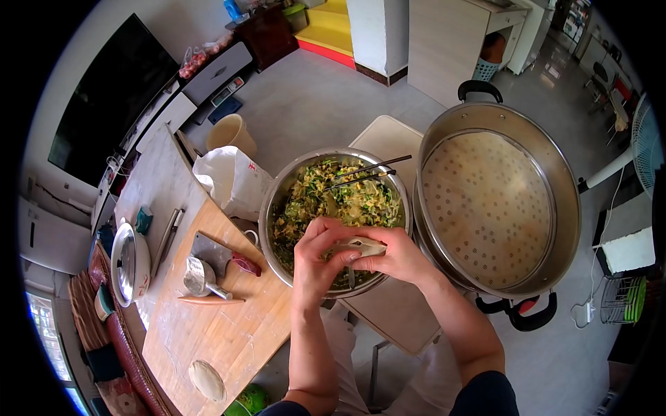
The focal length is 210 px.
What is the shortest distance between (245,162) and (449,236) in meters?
0.654

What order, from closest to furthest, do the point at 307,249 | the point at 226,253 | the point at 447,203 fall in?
the point at 307,249 → the point at 447,203 → the point at 226,253

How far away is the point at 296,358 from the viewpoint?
0.981ft

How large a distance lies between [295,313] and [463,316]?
0.258 metres

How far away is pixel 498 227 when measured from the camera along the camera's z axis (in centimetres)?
32.0

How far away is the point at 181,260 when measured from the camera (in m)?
0.565

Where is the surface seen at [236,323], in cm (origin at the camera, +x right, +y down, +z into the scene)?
(-30.1, 29.4, 48.4)

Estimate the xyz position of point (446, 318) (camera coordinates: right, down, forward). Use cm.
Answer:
(16.1, 16.1, 28.5)

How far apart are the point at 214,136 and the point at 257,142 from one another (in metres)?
0.287

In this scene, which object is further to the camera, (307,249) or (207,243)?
(207,243)

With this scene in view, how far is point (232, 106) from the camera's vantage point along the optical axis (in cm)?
132.7

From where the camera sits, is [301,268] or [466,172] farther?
[466,172]

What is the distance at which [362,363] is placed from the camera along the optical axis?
827 mm

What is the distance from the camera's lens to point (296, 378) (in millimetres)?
294

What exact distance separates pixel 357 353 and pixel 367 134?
94.0 centimetres

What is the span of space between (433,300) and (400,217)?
8.14 inches

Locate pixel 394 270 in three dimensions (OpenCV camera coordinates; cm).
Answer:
(7.3, 7.7, 30.0)

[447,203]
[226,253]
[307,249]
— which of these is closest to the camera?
[307,249]

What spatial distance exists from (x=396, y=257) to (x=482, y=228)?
0.180 m

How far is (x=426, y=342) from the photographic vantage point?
435 millimetres

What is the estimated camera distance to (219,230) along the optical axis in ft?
1.867

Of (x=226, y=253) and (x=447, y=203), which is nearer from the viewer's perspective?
(x=447, y=203)

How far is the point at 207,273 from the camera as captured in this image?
0.480 metres
